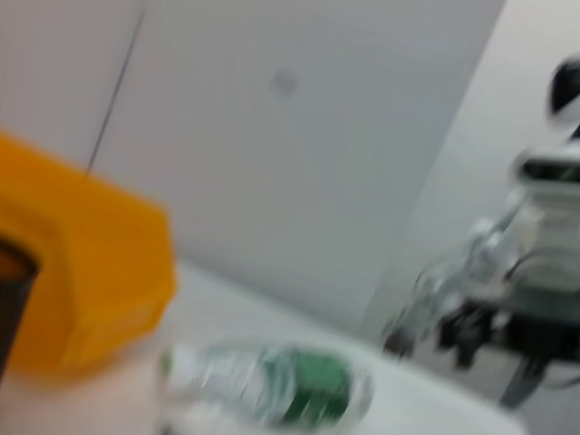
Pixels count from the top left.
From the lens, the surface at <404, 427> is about 63.9 centimetres away.
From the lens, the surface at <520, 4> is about 247.2 centimetres away.
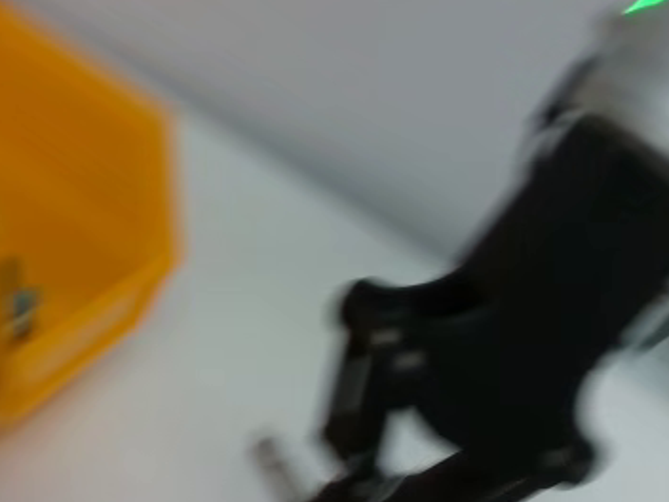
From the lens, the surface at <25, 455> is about 47.5 centimetres away.
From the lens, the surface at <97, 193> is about 54.6 centimetres away.
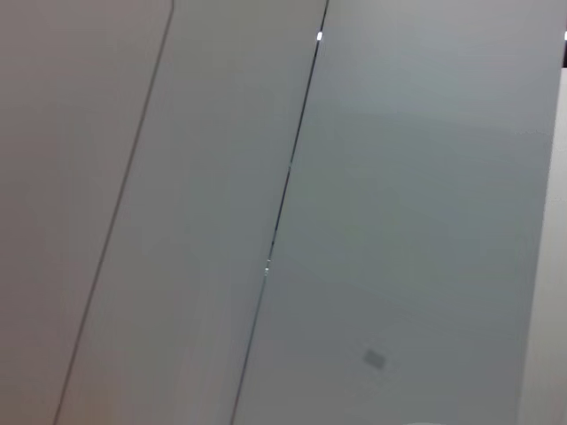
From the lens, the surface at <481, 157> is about 83.8 centimetres away.
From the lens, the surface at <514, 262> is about 78.9 centimetres away.
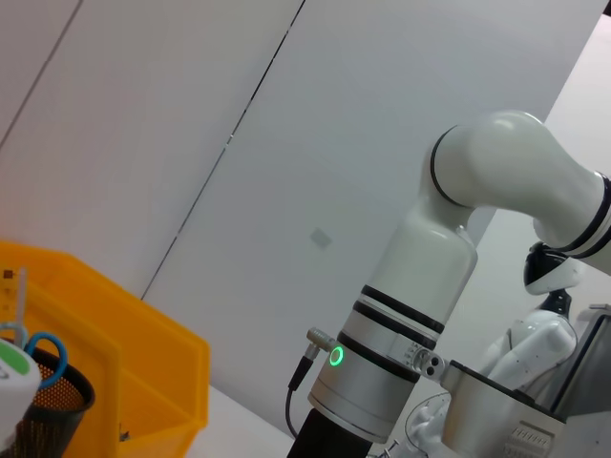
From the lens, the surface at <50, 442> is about 31.5 centimetres away.
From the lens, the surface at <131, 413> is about 52.0 centimetres away.
